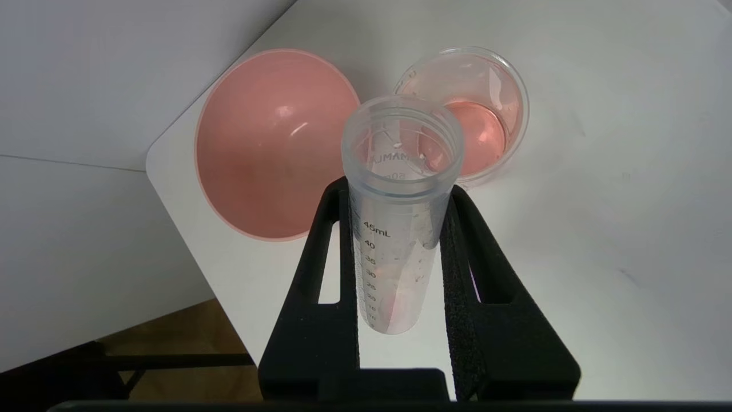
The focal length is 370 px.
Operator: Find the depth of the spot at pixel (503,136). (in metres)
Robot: 0.306 m.
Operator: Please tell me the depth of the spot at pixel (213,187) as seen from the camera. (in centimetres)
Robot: The spot at pixel (213,187) sits about 31.0 cm away.
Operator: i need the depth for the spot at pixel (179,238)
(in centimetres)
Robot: The depth is 61.5 cm.
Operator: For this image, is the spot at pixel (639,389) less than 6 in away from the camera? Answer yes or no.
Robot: no
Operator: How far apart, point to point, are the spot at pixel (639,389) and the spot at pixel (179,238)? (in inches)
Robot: They're about 24.5 in apart.
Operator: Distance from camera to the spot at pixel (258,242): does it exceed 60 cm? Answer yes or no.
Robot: no
